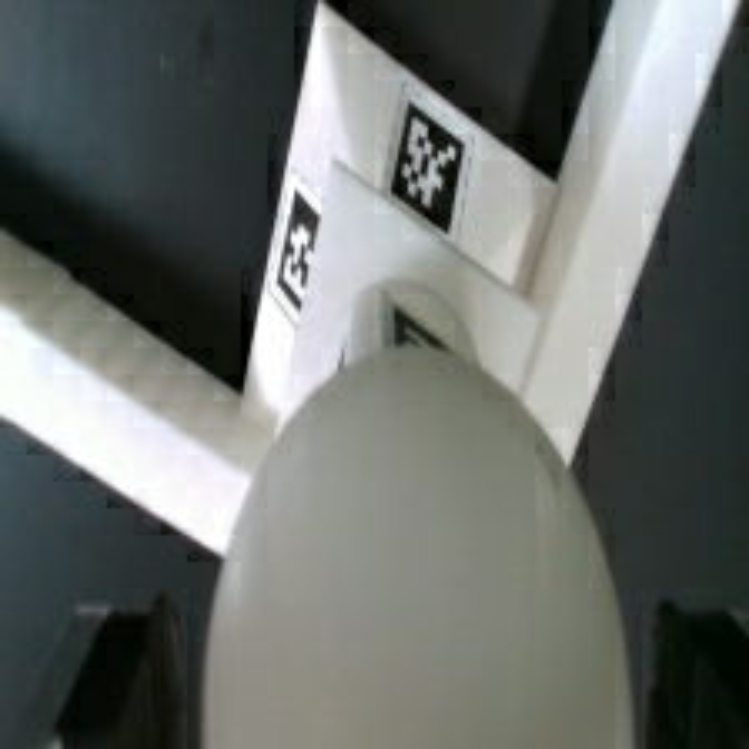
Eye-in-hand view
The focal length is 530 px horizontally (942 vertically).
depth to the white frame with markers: 16.9 centimetres
